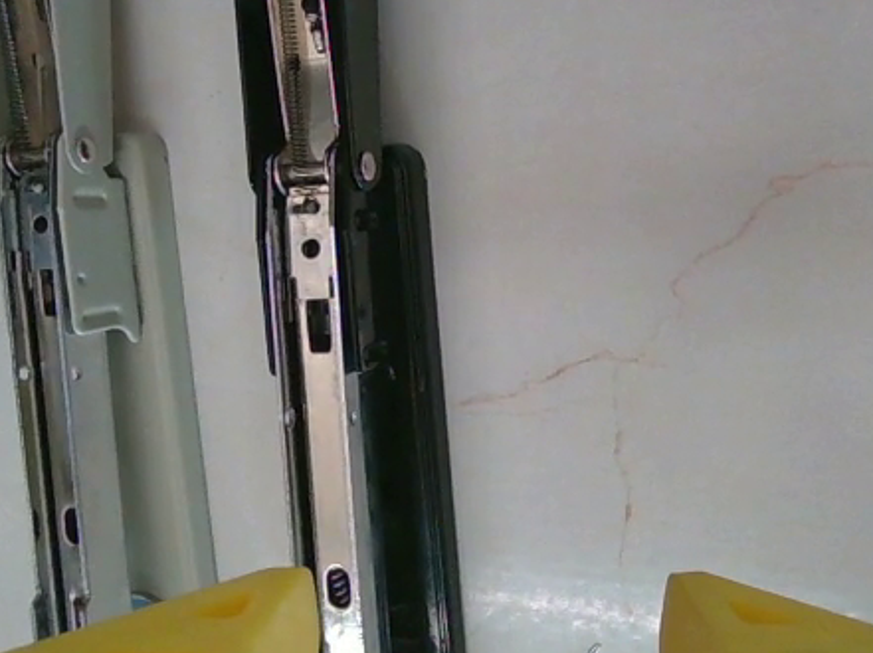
What lateral offset separates the silver-white metal bar at 107,430 from the gripper's fingertips? Roughly is fine. Answer in a sentence.
Answer:
With respect to the gripper tips, the lateral displacement of the silver-white metal bar at 107,430 is 91 mm to the left.
For the black bar at 371,450, what's the left/right correction for the gripper? Roughly is fine. Answer in a sentence.
Answer:
The left/right displacement of the black bar at 371,450 relative to the tool tip is 25 mm to the left.
If the gripper moves 30 mm in the direction it points, is it still short of the black bar at 371,450, or not? Reply YES or NO.
Answer:
YES
Going 60 mm along the direction the fingers point: short of the silver-white metal bar at 107,430 still? Reply YES or NO.
Answer:
YES
